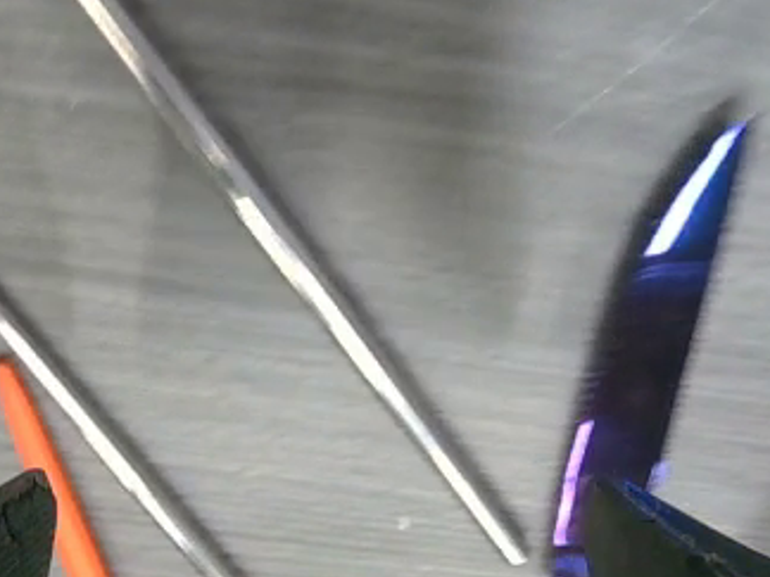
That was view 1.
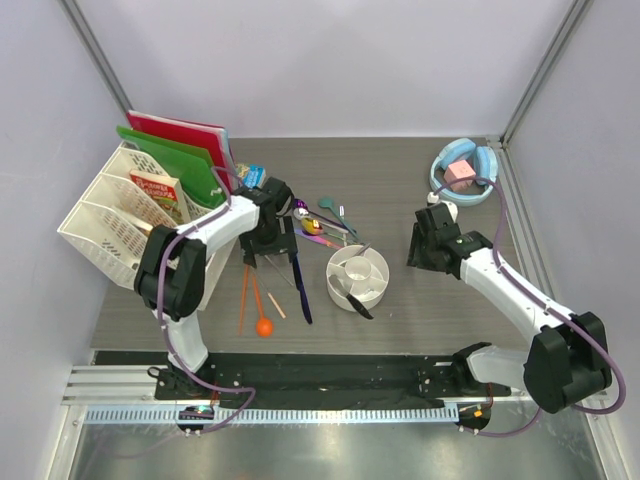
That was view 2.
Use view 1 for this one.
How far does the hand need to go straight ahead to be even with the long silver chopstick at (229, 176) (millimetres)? 39 millimetres
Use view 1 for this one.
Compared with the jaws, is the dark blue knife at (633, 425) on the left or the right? right
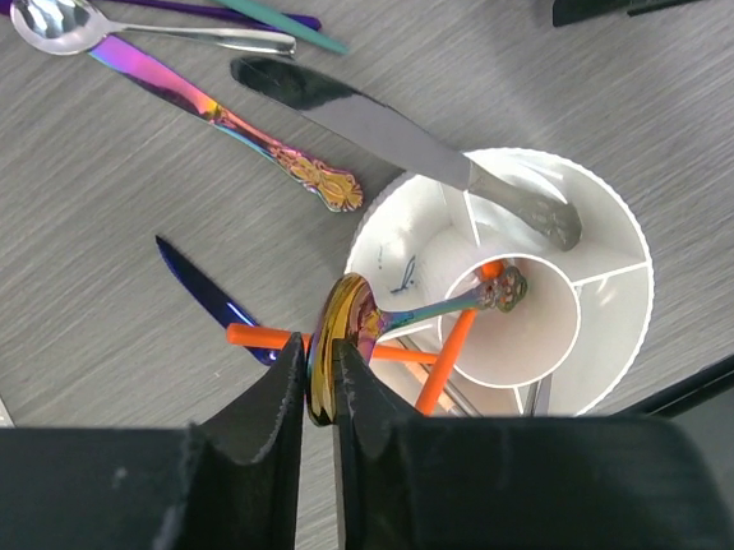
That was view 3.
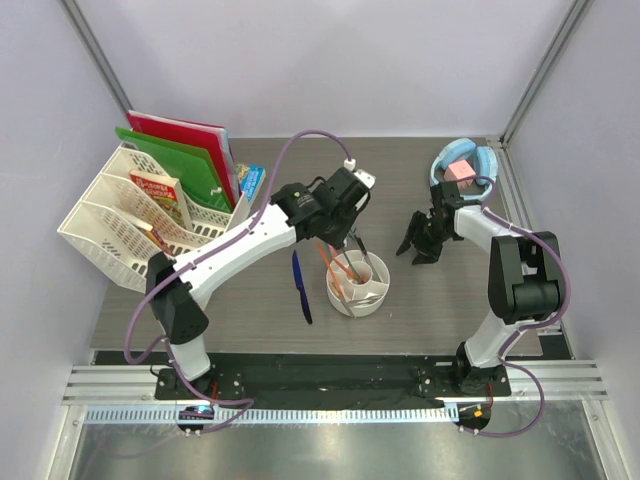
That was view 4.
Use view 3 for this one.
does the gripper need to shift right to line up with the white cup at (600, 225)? yes
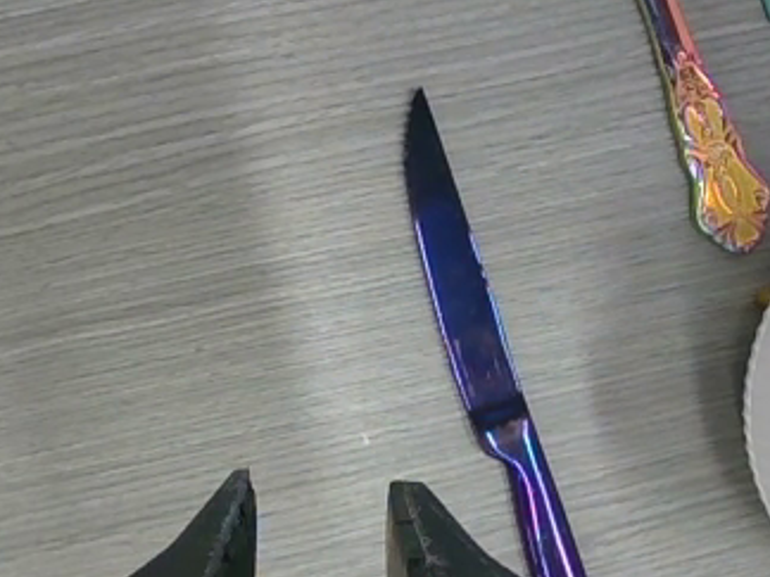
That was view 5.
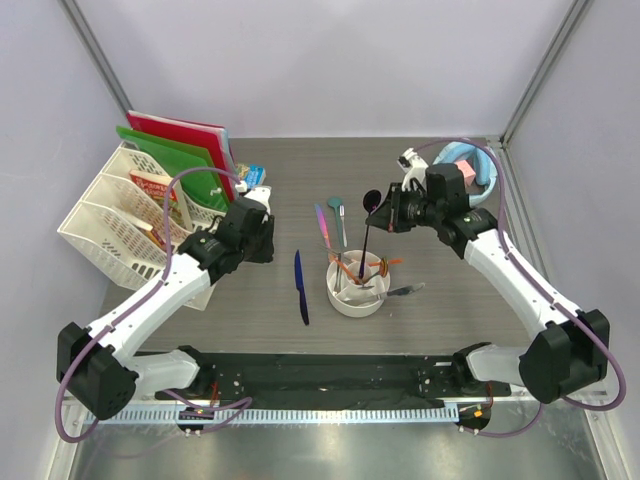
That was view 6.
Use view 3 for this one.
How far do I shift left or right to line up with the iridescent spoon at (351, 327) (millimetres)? 9 millimetres to the right
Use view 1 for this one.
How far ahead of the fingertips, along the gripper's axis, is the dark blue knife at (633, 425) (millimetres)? 28 millimetres
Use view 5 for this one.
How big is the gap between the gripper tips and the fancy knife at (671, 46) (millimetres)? 219 millimetres
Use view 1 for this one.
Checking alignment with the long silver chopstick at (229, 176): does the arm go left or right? left
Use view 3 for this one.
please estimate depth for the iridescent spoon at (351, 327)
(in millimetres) 153 millimetres
